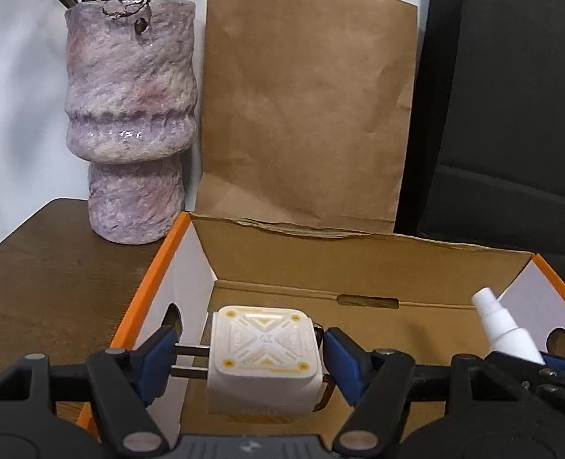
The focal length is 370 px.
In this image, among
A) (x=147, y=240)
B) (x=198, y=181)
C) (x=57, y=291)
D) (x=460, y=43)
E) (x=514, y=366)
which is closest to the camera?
(x=514, y=366)

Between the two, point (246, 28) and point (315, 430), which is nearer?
point (315, 430)

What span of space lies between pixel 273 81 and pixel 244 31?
5.8 centimetres

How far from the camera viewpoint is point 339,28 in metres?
0.297

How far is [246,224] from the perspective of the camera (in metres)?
0.288

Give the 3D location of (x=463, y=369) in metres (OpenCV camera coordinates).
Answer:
(0.050, 0.037, 0.087)

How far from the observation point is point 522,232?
313mm

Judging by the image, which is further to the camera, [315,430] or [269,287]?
[269,287]

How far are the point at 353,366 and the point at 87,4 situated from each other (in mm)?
312

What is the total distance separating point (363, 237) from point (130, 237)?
0.226 metres

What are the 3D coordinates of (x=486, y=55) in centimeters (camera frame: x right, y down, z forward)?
(17.2, -14.4, 24.9)

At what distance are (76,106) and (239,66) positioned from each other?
15.7 cm

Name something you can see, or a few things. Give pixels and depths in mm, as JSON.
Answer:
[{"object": "wooden table", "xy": [7, 289], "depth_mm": 268}, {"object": "brown paper bag", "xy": [304, 111], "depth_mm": 328}, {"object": "white square charger plug", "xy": [264, 361], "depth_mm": 125}, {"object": "open cardboard box", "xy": [353, 254], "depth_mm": 302}, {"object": "black paper bag", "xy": [527, 135], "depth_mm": 273}, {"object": "purple vase", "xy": [130, 121], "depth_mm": 288}]

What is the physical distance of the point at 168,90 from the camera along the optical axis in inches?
11.61

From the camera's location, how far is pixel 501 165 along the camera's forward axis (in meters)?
0.288

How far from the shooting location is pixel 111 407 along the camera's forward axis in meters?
0.066

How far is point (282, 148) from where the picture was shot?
1.131ft

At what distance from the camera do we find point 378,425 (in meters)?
0.065
